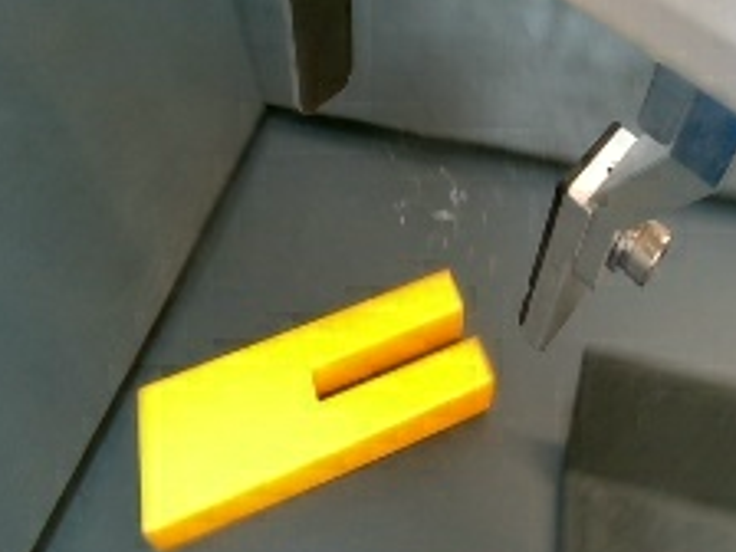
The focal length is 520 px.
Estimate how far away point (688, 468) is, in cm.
20.7
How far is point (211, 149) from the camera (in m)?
0.306
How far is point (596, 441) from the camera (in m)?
0.214
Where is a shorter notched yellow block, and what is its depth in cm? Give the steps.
Pixel: (234, 435)
Opposite edges: (143, 474), (457, 339)
Size in pixels = sqrt((457 - 143)**2 + (474 - 339)**2) = 342 px
Actual size ~ 14.8 cm
Depth = focal length * actual size / size in pixels = 520 * 14.8 / 342 = 22.5 cm
